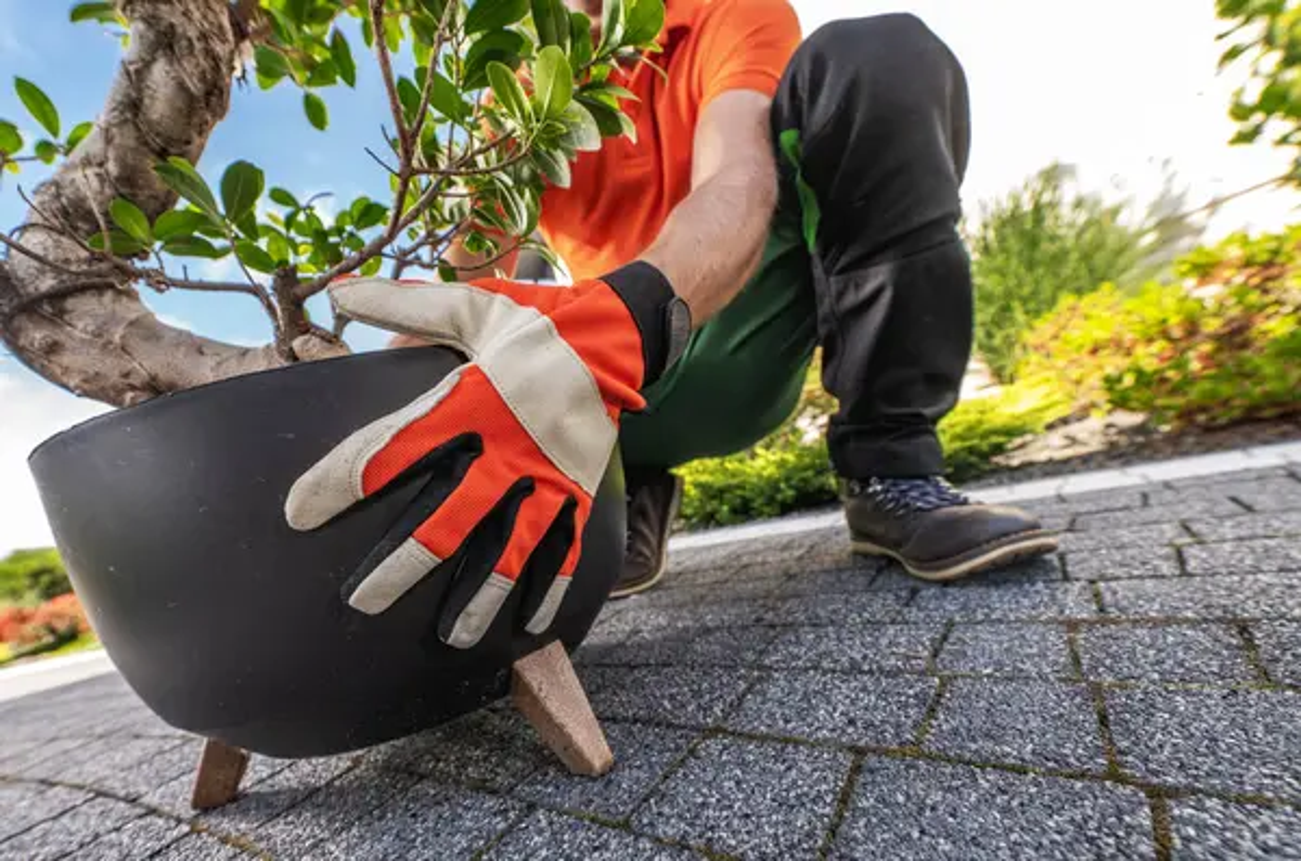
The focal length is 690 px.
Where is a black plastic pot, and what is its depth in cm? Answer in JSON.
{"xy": [265, 577], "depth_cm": 38.4}
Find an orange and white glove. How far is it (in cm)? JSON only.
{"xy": [497, 437], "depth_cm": 42.0}
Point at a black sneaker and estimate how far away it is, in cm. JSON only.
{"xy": [939, 528], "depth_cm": 71.7}
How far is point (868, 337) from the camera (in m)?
0.80
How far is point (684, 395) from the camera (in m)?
0.95
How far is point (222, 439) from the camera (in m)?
0.38
